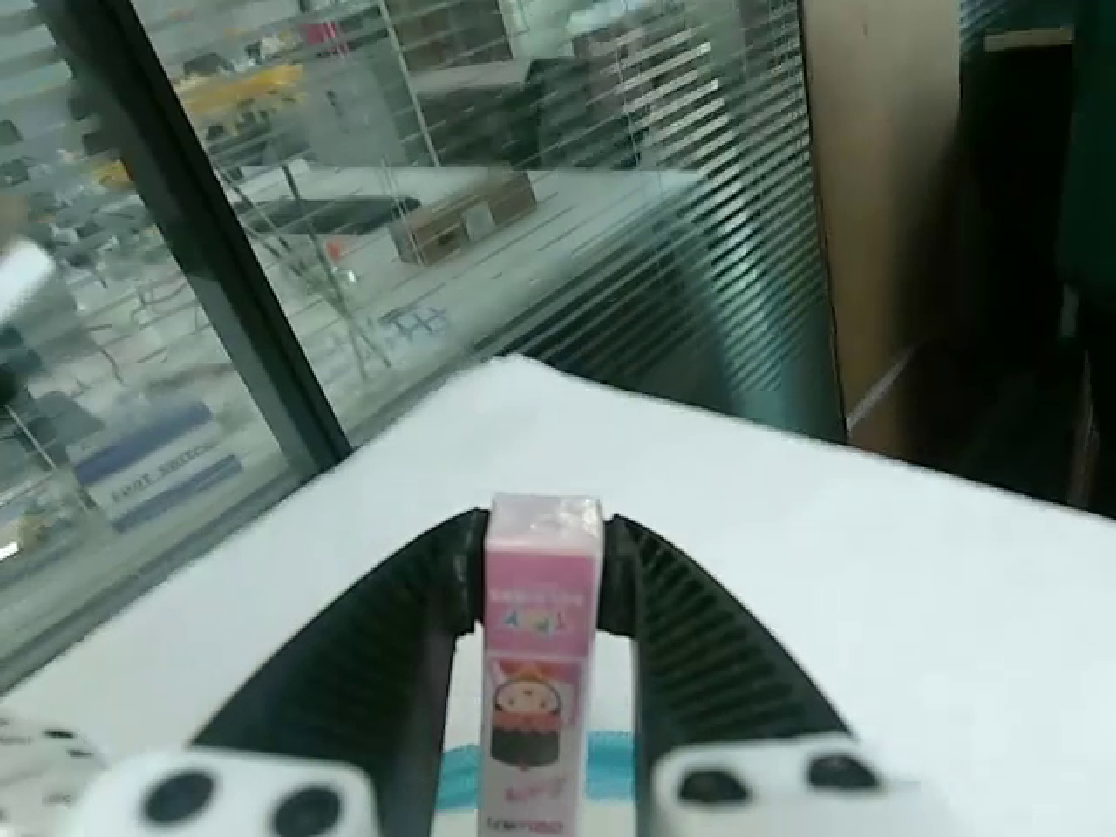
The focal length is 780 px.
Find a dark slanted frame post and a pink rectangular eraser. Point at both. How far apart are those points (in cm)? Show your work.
Dark slanted frame post: at (190, 229), depth ≈ 60.4 cm
Pink rectangular eraser: at (534, 663), depth ≈ 12.9 cm
Gap in the image plane ≈ 34.1 cm
Depth gap = 60.4 - 12.9 = 47.5 cm
Distance = √(gap in the image plane² + depth gap²) = √(34.1² + 47.5²) = 58.5 cm
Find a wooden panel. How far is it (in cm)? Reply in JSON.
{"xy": [879, 190], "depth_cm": 126.5}
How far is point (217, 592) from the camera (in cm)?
57.0
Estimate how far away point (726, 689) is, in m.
0.09
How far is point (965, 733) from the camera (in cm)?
35.0
